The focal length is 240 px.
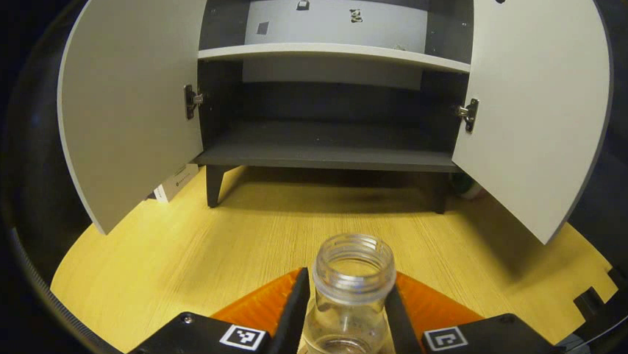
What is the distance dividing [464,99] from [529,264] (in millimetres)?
368

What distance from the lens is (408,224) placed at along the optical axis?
1.309ft

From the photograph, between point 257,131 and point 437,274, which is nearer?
point 437,274

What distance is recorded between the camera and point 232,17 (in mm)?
389

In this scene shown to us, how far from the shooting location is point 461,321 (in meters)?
0.068

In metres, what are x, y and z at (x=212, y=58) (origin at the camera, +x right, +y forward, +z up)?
(-0.174, 0.315, 0.215)

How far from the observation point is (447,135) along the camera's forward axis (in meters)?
0.396

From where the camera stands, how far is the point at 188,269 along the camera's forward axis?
0.991 feet

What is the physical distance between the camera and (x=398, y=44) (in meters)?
0.493

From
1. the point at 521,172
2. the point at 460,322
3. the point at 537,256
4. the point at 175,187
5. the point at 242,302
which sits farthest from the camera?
the point at 175,187

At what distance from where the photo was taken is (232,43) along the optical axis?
0.450m

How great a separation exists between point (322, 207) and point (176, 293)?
12.60 inches

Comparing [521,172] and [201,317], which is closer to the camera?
[201,317]

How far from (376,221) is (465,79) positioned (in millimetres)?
337

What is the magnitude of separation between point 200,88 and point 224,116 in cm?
13.2

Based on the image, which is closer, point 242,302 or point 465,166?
point 242,302

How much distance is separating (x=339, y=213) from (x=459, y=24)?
0.500 metres

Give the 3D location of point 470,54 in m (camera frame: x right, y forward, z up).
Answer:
(0.266, 0.292, 0.249)

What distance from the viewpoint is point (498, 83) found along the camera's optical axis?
22.6 cm

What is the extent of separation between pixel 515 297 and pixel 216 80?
669 millimetres

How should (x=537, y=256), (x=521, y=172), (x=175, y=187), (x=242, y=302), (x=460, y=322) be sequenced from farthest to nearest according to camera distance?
(x=175, y=187) → (x=537, y=256) → (x=521, y=172) → (x=242, y=302) → (x=460, y=322)

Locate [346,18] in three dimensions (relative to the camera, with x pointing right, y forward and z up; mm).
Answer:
(65, 469, 457)

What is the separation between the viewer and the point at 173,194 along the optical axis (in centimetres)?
48.3
